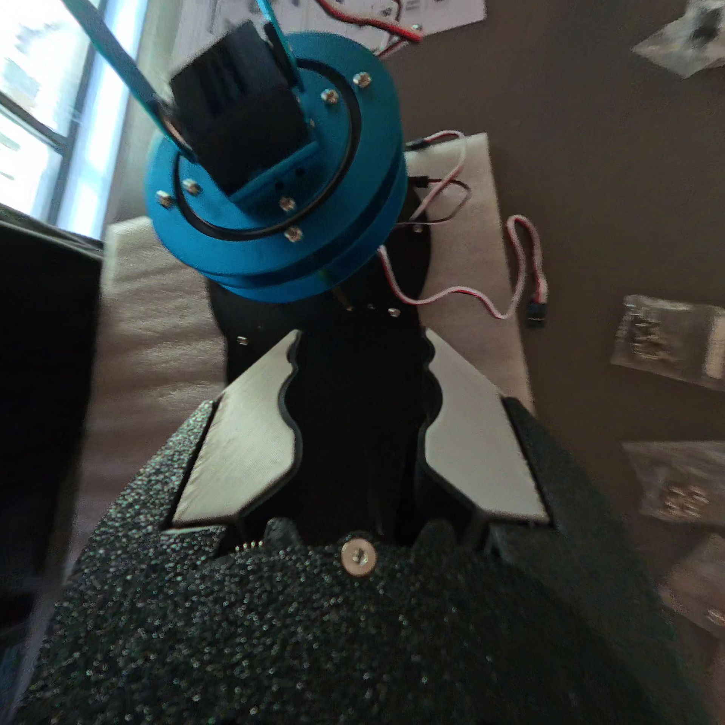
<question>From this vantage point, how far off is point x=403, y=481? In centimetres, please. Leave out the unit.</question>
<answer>16.2</answer>
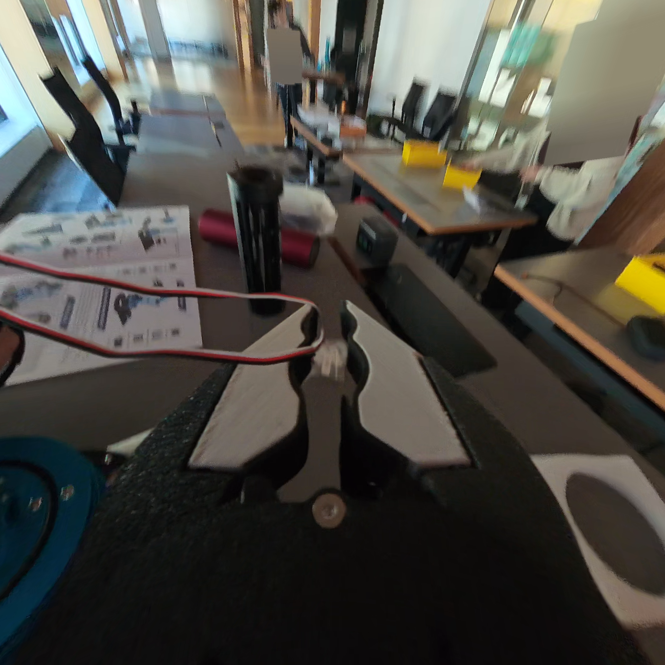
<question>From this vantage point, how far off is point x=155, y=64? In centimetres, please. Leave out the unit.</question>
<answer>488.7</answer>
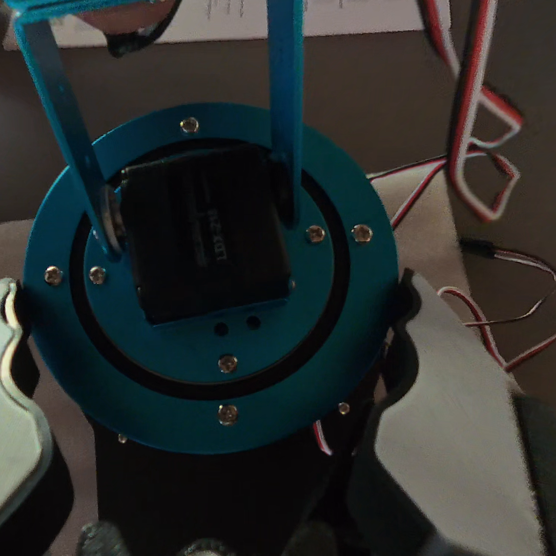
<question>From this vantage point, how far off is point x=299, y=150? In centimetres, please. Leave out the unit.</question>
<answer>11.3</answer>
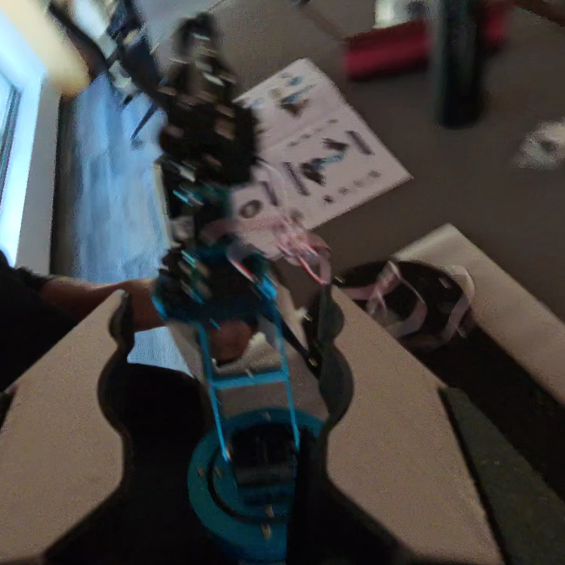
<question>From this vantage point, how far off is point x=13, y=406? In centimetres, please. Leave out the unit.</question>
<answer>7.8</answer>
